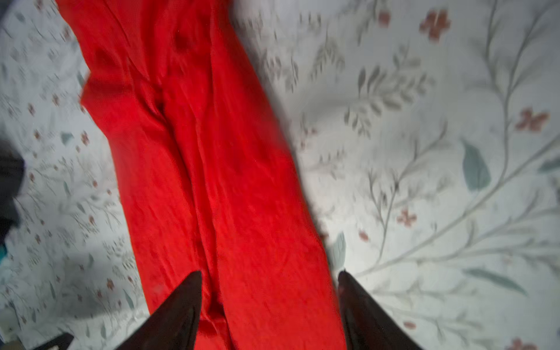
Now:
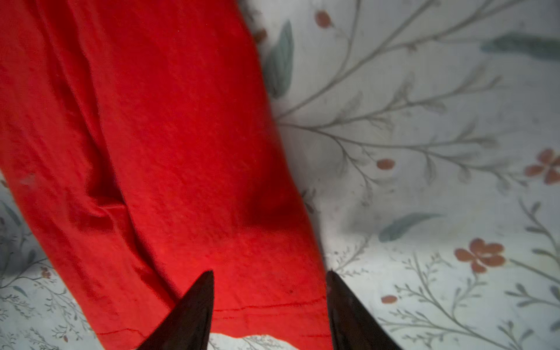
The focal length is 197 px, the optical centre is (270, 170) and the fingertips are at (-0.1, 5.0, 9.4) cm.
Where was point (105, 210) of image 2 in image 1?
[213, 323]
